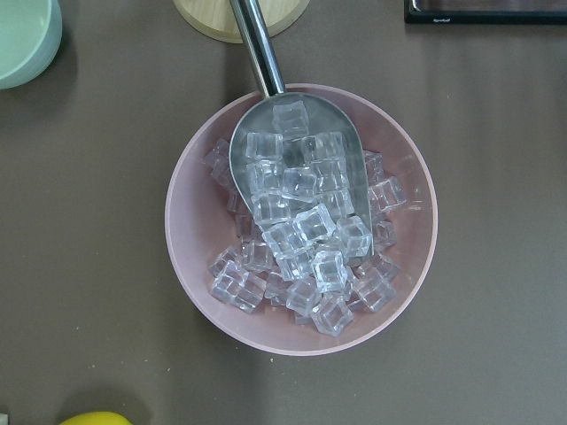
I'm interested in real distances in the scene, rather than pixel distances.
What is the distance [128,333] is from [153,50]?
280 mm

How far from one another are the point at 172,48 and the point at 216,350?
30.0 centimetres

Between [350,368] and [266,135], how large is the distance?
231mm

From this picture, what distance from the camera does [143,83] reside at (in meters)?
0.41

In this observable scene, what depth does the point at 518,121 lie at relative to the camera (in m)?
0.39

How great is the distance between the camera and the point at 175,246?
30.3 cm

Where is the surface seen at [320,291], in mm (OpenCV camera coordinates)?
(26, 60, 303)

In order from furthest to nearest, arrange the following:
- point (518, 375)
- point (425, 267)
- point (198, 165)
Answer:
1. point (518, 375)
2. point (198, 165)
3. point (425, 267)

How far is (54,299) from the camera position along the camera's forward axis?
39.7cm

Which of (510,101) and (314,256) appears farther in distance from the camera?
(510,101)

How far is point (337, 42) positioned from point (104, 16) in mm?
236

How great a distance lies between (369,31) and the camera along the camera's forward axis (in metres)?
0.40

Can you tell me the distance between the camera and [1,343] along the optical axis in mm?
396

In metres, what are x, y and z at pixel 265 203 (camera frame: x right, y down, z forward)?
(-0.015, -0.006, 0.310)

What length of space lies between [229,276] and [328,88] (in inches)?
6.47

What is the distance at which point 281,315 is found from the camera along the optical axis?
1.111ft

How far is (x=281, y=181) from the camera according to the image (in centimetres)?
31.2

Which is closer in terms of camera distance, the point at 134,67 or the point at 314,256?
the point at 314,256

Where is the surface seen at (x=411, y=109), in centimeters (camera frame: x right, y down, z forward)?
(12.3, -9.9, 39.8)

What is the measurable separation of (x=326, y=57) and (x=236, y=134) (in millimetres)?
163

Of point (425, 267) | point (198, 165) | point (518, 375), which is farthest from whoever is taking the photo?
point (518, 375)

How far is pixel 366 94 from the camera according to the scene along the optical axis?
1.312ft

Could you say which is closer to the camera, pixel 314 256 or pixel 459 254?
pixel 314 256
